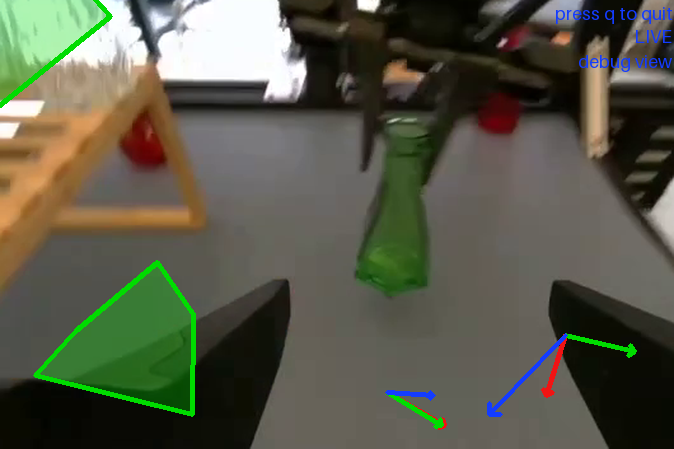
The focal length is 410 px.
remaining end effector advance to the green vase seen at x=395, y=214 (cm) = 16.6
